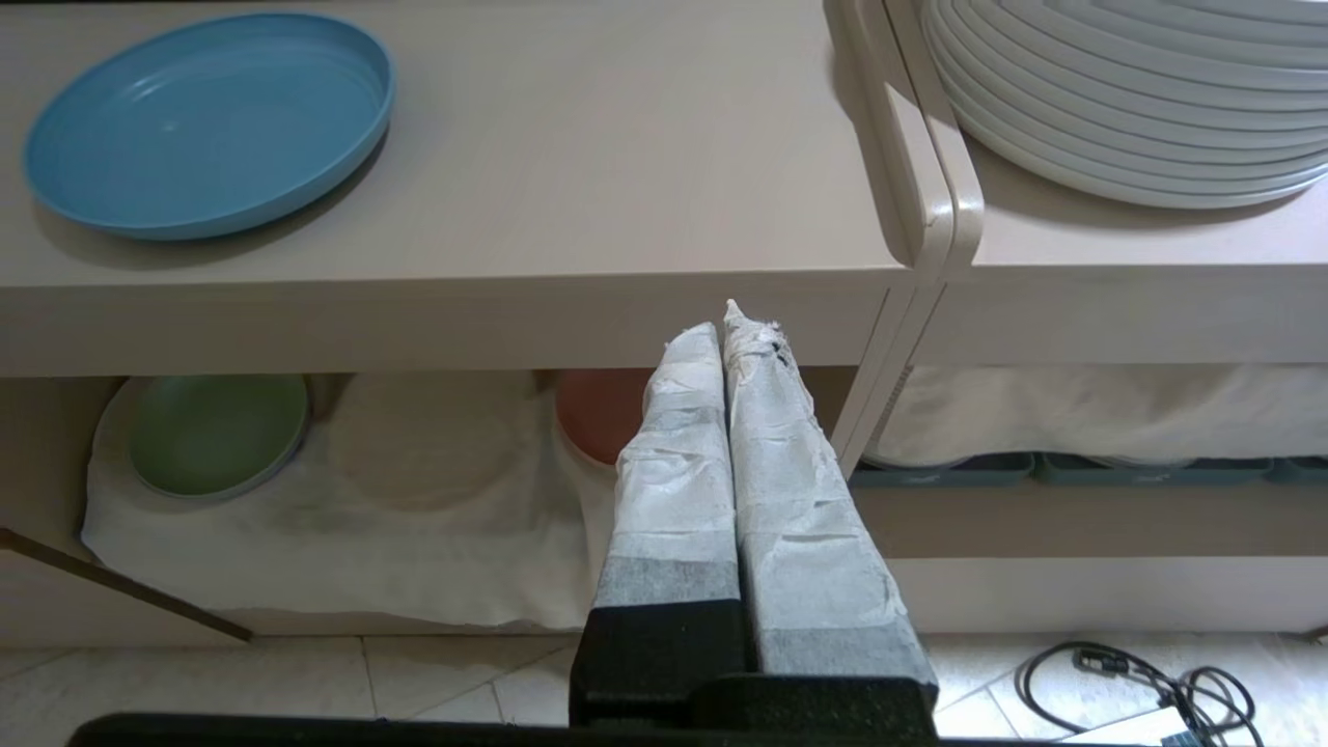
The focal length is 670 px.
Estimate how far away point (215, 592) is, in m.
0.794
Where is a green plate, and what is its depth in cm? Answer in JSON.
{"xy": [213, 432], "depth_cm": 76.7}
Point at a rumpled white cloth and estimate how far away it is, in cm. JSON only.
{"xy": [342, 550], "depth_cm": 72.9}
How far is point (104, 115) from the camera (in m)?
0.390
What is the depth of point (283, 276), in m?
0.328
